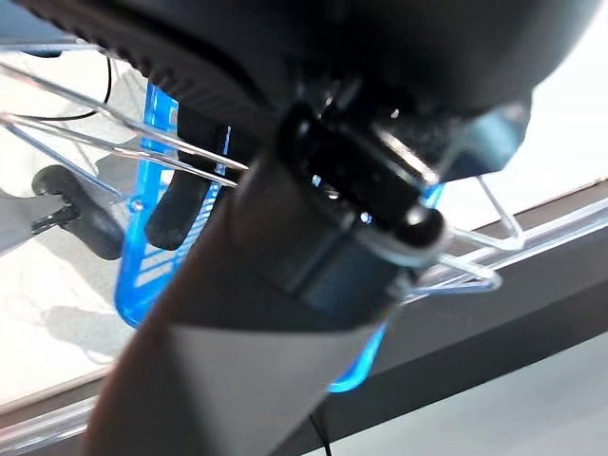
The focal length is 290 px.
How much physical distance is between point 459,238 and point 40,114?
0.75 metres

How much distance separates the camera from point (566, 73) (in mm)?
527

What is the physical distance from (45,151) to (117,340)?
1.191 ft

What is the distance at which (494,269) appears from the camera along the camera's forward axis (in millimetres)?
500

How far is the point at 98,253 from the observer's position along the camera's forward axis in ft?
1.64

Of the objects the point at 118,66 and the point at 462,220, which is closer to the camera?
the point at 118,66

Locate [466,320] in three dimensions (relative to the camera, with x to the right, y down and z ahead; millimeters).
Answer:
(292, 144, 530)

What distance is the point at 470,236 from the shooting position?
0.59 meters

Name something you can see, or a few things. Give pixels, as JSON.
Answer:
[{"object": "wire handle", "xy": [187, 149]}]

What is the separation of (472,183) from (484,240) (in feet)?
0.38

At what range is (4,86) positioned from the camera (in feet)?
1.32

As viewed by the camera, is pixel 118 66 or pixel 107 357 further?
pixel 107 357

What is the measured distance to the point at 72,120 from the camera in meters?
0.43

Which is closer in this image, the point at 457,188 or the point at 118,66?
the point at 118,66

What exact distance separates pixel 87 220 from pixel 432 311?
601 millimetres

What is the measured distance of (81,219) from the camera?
18.33 inches

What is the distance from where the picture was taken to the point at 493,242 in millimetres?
556

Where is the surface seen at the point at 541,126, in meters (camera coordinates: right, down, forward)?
(0.450, -0.223, 0.555)
